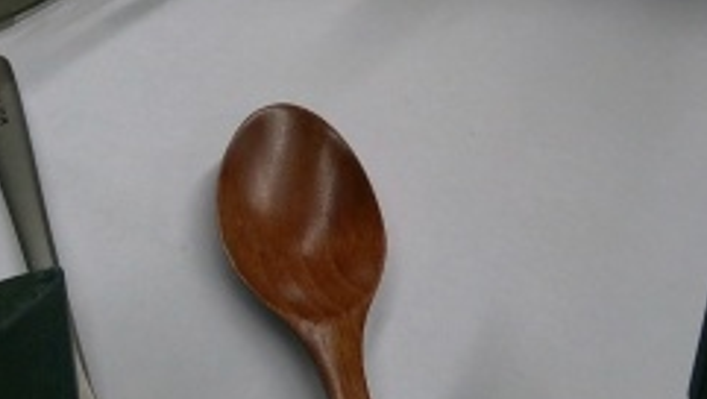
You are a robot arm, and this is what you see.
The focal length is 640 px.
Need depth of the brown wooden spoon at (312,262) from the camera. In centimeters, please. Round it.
Roughly 15 cm
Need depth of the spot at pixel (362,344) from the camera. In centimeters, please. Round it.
Roughly 14 cm
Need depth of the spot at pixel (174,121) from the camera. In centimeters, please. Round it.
Roughly 19 cm
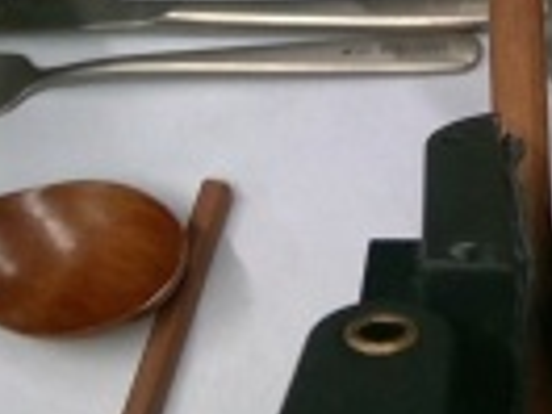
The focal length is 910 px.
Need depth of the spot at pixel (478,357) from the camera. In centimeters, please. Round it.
Roughly 7 cm
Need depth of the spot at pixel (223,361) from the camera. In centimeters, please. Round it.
Roughly 22 cm
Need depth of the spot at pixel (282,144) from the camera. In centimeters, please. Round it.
Roughly 25 cm
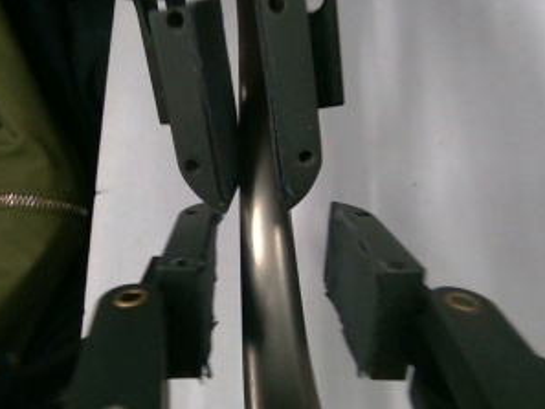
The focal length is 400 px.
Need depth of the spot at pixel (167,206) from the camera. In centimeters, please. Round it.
Roughly 16 cm
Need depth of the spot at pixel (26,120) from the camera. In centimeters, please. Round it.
Roughly 21 cm
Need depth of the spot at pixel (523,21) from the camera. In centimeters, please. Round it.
Roughly 15 cm
